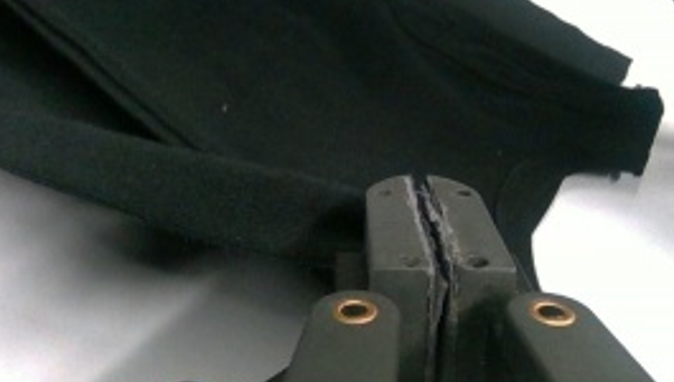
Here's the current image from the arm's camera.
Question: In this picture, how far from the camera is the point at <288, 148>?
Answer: Approximately 8.5 inches.

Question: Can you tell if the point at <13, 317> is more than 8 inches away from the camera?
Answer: no

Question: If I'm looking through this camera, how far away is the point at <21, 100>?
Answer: Roughly 7.6 inches from the viewpoint.

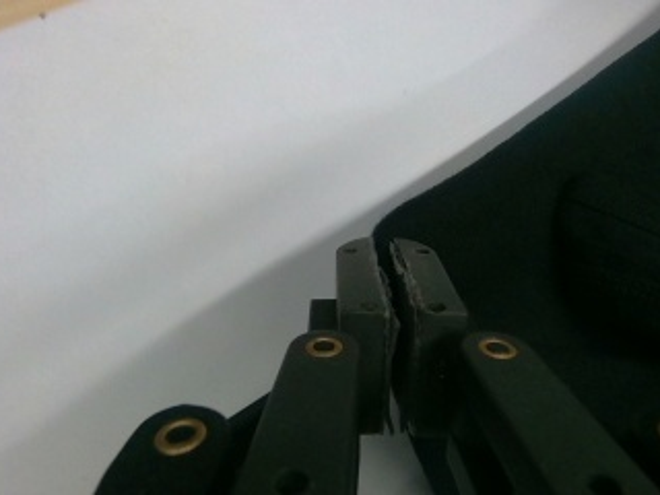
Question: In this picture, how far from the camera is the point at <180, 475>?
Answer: Approximately 2.1 inches.

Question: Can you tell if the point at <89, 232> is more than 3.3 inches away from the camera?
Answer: yes

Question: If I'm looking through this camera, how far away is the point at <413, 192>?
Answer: Roughly 8.0 inches from the viewpoint.

